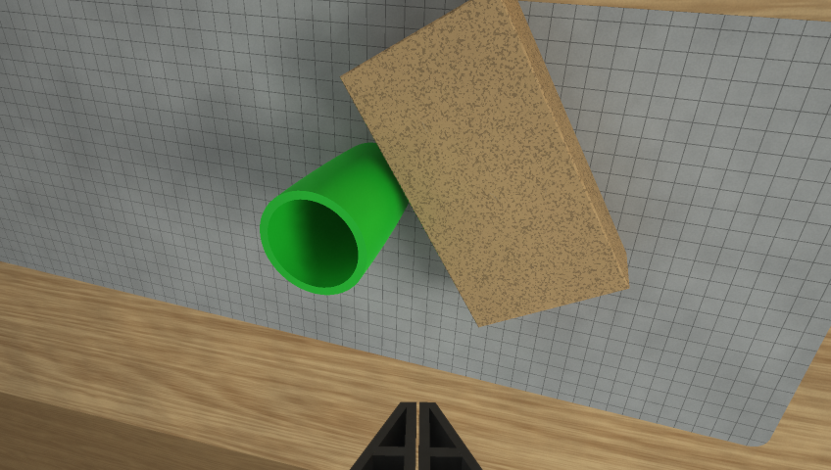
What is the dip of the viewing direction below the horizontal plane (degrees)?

57

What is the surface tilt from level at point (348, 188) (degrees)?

89

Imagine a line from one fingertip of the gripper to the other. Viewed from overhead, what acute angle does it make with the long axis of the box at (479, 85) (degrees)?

60

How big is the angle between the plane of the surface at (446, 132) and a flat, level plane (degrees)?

0

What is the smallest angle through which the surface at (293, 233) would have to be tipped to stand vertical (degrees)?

1

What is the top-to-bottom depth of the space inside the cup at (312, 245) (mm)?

78

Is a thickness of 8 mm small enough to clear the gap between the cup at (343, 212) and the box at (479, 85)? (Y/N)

N

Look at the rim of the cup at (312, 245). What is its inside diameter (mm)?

46

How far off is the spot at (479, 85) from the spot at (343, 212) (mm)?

81

